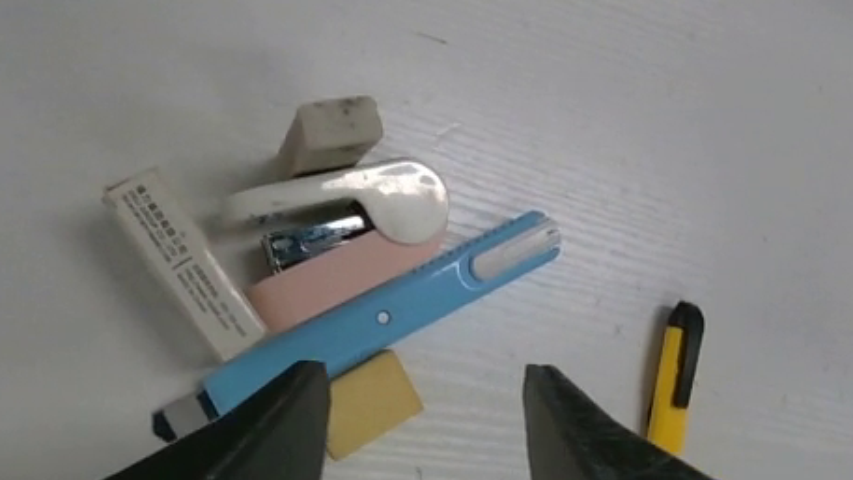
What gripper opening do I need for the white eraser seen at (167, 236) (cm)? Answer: 1.5 centimeters
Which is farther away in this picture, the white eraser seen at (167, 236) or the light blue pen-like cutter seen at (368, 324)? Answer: The light blue pen-like cutter
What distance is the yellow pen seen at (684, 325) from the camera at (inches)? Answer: 10.6 inches
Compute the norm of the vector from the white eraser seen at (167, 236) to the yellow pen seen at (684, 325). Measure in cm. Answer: 18.0 centimeters
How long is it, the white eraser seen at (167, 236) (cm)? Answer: 5.4 centimeters
